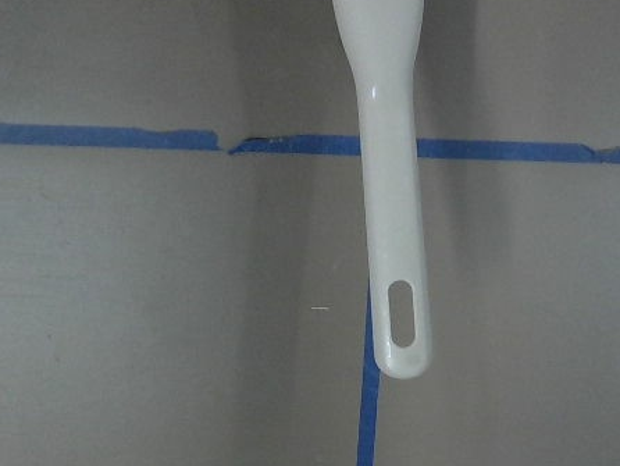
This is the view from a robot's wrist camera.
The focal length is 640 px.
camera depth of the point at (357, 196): 33.4 centimeters
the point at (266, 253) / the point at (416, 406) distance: 12.8 centimeters
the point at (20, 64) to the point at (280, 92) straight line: 12.1 centimeters
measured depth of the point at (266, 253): 34.3 centimeters
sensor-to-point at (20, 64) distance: 31.5 centimeters
